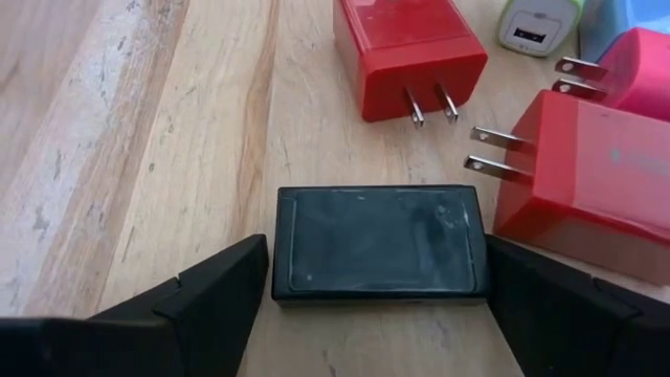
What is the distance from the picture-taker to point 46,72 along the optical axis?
0.477 ft

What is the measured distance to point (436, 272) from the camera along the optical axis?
0.305 feet

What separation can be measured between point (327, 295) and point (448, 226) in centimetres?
4.0

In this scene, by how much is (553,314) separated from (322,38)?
140 millimetres

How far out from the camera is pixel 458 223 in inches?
3.91

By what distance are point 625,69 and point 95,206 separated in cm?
18.7

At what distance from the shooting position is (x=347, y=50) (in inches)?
5.40

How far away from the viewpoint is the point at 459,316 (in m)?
0.103

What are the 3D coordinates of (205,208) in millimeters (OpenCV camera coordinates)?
(-46, 7, 118)

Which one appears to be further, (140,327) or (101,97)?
(101,97)

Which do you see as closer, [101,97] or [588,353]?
[588,353]

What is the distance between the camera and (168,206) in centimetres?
11.8

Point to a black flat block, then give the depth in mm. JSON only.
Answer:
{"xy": [379, 243], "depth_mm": 96}

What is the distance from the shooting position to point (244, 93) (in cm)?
14.1

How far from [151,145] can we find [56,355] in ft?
0.352

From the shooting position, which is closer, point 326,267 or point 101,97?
point 326,267

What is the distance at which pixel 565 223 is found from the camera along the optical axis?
0.095m

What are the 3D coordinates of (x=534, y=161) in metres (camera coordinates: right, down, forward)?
(0.058, -0.008, 0.098)
